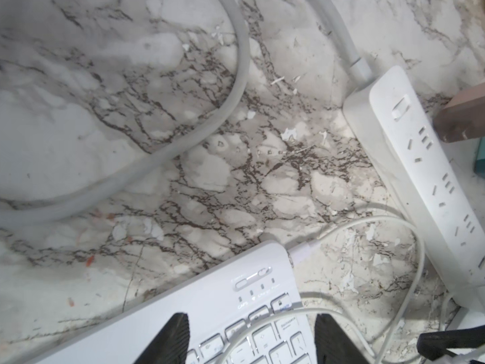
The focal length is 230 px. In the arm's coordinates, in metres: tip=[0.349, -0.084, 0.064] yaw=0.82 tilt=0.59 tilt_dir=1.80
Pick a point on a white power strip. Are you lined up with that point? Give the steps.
White power strip: pixel (428, 185)
Where the gripper would land: (222, 281)
Error right in the picture ≈ 0.151 m
Error up in the picture ≈ 0.056 m
Picture right, in the arm's axes = (cos(yaw), sin(yaw)) = (cos(0.82), sin(0.82)) = (0.682, 0.731)
Picture up, in the arm's axes = (-sin(yaw), cos(yaw)) = (-0.731, 0.682)
Move = error right × picture right + error up × picture up = 0.151 × (0.682, 0.731) + 0.056 × (-0.731, 0.682) = (0.062, 0.149) m
Target = tip + move = (0.349, -0.084) + (0.062, 0.149) = (0.411, 0.065) m
Distance to move = √(0.062² + 0.149²) = 0.161 m
Lined up (within 0.02 m)? 0.161 ≥ 0.02, so no
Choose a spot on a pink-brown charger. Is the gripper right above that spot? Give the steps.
Pink-brown charger: pixel (477, 112)
Where the gripper would land: (222, 281)
Error right in the picture ≈ 0.194 m
Error up in the picture ≈ 0.110 m
Picture right, in the arm's axes = (cos(yaw), sin(yaw)) = (cos(0.82), sin(0.82)) = (0.682, 0.731)
Picture up, in the arm's axes = (-sin(yaw), cos(yaw)) = (-0.731, 0.682)
Move = error right × picture right + error up × picture up = 0.194 × (0.682, 0.731) + 0.110 × (-0.731, 0.682) = (0.052, 0.217) m
Target = tip + move = (0.349, -0.084) + (0.052, 0.217) = (0.401, 0.133) m
Distance to move = √(0.052² + 0.217²) = 0.223 m
Lined up (within 0.02 m)? 0.223 ≥ 0.02, so no
